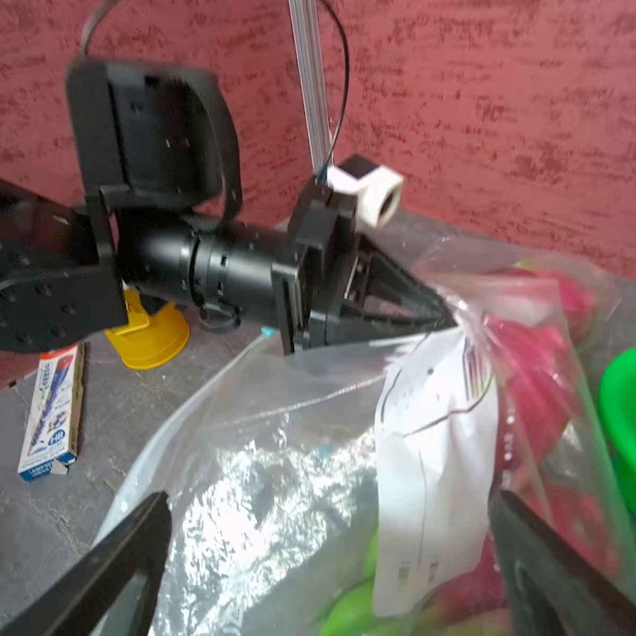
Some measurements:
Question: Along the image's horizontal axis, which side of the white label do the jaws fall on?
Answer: left

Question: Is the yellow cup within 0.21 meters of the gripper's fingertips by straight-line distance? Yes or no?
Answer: no

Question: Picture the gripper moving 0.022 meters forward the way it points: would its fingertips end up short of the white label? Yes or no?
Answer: yes

